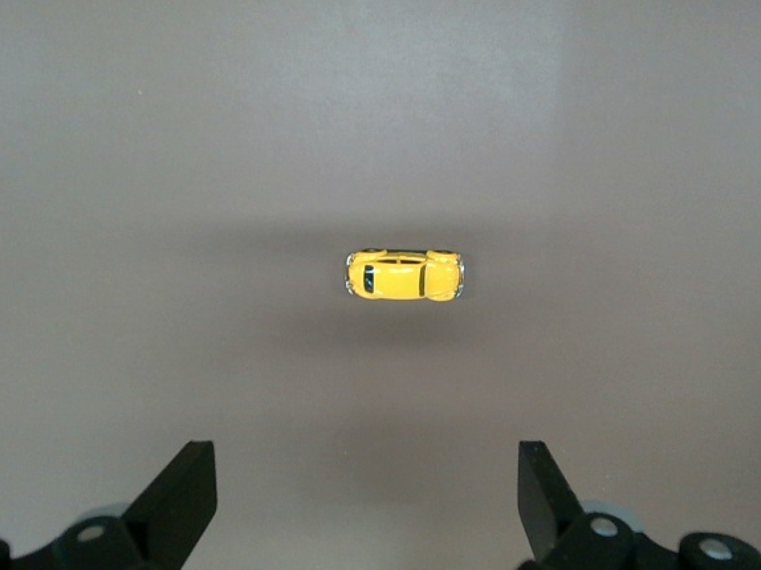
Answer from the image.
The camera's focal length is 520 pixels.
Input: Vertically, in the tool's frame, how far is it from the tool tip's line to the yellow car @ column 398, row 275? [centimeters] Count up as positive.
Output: 1.9
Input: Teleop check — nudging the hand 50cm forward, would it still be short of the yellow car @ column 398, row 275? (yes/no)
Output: No
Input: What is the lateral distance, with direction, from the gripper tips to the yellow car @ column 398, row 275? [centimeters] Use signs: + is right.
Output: 0.8
